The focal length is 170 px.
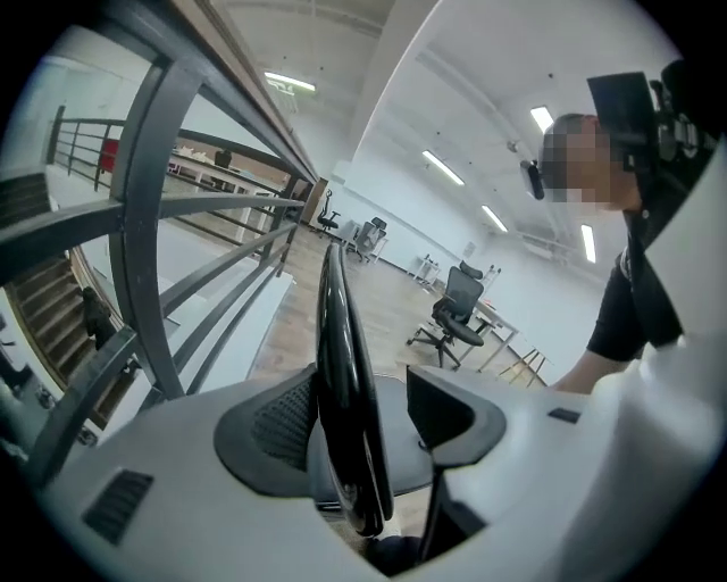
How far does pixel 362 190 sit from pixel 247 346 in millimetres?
4964

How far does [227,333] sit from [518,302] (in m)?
6.628

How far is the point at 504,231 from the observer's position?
15.062 ft

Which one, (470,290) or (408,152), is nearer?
(470,290)

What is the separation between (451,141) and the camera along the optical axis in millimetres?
2871

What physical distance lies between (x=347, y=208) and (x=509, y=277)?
19.022 feet

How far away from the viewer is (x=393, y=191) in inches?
183.48

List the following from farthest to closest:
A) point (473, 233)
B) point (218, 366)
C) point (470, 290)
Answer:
point (473, 233)
point (470, 290)
point (218, 366)

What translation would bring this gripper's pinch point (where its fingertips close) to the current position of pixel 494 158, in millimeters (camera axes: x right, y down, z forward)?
(2780, -2884, 2470)

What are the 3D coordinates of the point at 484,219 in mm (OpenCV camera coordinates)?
(4436, -2603, 5313)

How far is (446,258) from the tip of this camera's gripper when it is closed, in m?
6.607

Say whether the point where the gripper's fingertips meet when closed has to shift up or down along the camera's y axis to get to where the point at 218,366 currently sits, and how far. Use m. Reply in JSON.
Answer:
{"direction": "down", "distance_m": 0.325}

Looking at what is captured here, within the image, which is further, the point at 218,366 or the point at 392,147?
the point at 392,147

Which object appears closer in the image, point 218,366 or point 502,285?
point 218,366

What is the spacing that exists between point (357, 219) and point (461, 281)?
141.51 inches

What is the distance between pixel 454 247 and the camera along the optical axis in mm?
5710

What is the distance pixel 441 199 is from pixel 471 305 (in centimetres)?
406.8

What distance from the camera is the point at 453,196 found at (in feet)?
16.003

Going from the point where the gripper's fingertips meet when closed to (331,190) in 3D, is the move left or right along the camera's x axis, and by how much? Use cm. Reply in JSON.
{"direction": "left", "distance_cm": 97.6}

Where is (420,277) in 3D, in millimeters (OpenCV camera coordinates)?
(2013, -432, 5957)

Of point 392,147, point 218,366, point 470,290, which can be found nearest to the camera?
point 218,366

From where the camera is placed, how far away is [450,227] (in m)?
5.367

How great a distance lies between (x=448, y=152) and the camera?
330.3 centimetres

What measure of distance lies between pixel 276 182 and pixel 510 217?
7.082m

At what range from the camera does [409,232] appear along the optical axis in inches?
208.48

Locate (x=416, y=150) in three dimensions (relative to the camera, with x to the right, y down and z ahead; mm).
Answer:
(1427, -3885, 3860)

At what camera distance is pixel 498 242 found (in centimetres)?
537.2
